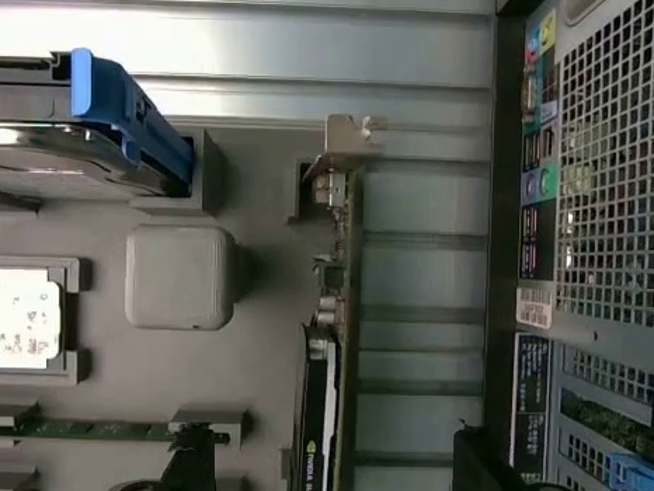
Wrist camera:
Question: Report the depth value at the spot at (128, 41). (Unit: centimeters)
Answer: 29.6

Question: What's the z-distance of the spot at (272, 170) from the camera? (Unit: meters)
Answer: 0.293

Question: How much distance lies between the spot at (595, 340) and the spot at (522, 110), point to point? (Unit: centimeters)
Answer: 12.5

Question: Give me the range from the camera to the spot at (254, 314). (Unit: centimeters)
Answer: 29.1

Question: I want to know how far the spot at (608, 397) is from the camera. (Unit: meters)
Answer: 0.221

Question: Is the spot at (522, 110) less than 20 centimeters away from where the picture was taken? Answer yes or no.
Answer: No

